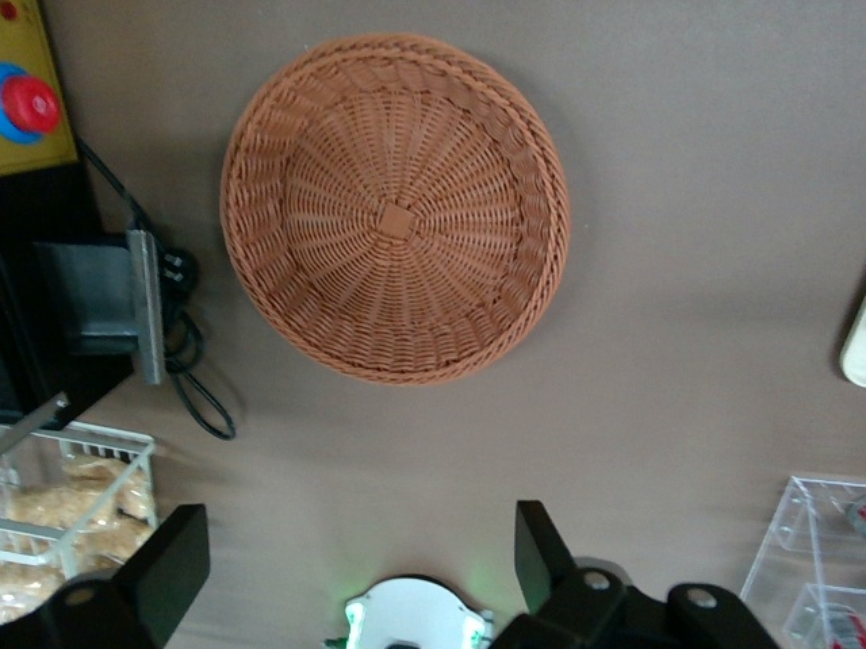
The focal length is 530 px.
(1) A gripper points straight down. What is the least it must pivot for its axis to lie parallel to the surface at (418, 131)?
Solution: 89 degrees.
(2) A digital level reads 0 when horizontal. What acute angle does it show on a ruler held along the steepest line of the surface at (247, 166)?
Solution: 59 degrees.
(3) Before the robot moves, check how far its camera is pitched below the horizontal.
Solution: 64 degrees.
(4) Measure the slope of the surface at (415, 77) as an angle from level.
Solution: 61 degrees.
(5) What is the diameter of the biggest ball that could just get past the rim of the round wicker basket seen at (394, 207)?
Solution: 11 inches.
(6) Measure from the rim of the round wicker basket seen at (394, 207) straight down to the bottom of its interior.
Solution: 2 inches.
